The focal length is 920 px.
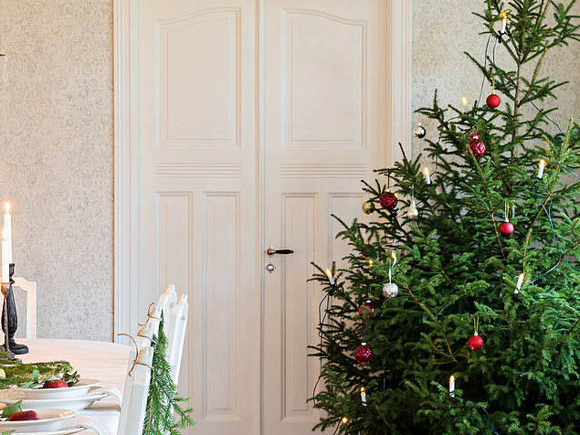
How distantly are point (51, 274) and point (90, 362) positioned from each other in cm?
163

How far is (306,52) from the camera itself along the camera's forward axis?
14.9 feet

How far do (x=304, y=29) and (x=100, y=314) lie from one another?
1.71 meters

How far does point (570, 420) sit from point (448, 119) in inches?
60.7

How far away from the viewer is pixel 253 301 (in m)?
4.47

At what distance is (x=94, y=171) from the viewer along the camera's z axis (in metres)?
4.35

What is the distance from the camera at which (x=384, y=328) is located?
3.81m

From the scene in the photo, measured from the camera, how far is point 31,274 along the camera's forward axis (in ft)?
14.2

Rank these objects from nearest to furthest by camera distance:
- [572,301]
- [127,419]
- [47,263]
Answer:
[127,419], [572,301], [47,263]

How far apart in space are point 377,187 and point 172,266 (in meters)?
1.06

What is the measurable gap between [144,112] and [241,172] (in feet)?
1.82

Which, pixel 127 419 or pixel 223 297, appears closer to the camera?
pixel 127 419

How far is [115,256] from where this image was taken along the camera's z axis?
171 inches

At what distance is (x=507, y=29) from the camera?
386 centimetres

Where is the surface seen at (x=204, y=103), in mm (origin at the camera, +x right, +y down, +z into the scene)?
(-421, -557, 4486)

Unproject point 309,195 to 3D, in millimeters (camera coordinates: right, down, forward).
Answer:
(92, -109, 4507)

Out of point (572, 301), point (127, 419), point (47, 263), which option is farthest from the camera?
point (47, 263)

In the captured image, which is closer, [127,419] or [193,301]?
[127,419]

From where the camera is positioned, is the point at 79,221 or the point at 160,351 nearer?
the point at 160,351

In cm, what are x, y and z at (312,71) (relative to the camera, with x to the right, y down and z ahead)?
(11, -71, 453)

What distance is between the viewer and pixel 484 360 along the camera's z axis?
347cm

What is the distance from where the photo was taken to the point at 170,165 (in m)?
4.46

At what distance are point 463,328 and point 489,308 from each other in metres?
0.12
